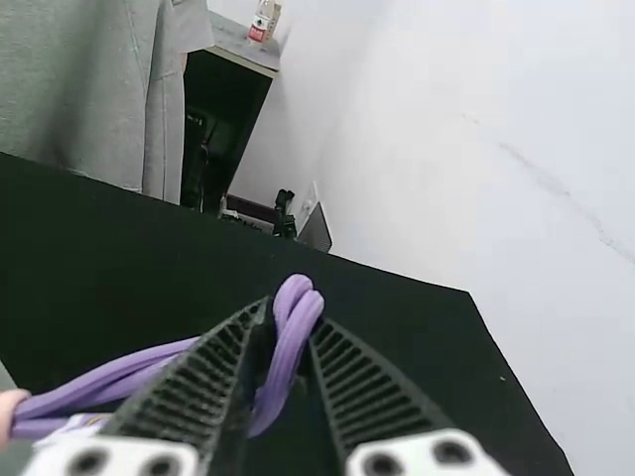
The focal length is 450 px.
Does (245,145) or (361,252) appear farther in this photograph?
(245,145)

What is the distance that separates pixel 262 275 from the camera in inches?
22.01

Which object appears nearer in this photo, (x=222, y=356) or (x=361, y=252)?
(x=222, y=356)

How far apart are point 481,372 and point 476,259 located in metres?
0.323

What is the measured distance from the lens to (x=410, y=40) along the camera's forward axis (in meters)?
1.388

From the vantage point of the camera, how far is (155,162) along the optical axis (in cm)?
73.3

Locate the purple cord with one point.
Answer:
(294,309)

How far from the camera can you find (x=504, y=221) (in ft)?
2.680

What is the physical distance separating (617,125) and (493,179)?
0.802 ft

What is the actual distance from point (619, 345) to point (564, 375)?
0.293 ft

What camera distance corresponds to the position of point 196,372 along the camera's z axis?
0.326 ft

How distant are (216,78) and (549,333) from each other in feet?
5.406

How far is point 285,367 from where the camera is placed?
117mm

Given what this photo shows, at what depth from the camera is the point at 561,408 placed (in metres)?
0.613

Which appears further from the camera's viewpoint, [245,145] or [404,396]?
[245,145]

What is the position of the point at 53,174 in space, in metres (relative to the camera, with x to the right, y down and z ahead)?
(-0.324, -0.073, 0.560)

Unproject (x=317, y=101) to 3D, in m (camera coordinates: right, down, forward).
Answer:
(0.026, -0.561, 1.917)

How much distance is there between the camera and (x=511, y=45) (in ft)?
3.037
